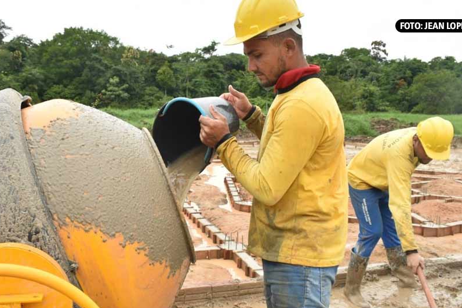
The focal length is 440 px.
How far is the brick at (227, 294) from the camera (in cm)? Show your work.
Endpoints: (213, 297), (241, 294)
True span ≈ 26.2 cm
Span in pixels = √((241 − 213)² + (297 − 294)²) = 28 px
Depth = focal length × true span ÷ span in pixels = 440 × 26.2 ÷ 28 = 411.7 cm
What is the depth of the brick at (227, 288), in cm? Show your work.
Endpoints: (211, 289), (238, 286)
True span ≈ 25.2 cm
Span in pixels = √((238 − 211)² + (289 − 286)²) = 27 px
Depth = focal length × true span ÷ span in pixels = 440 × 25.2 ÷ 27 = 410.7 cm
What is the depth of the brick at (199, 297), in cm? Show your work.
Endpoints: (182, 297), (211, 296)
True span ≈ 27.1 cm
Span in pixels = √((211 − 182)² + (297 − 296)²) = 29 px
Depth = focal length × true span ÷ span in pixels = 440 × 27.1 ÷ 29 = 411.2 cm
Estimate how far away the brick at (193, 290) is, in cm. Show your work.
Endpoints: (180, 291), (211, 288)
True span ≈ 28.9 cm
Span in pixels = √((211 − 180)² + (291 − 288)²) = 31 px
Depth = focal length × true span ÷ span in pixels = 440 × 28.9 ÷ 31 = 410.2 cm
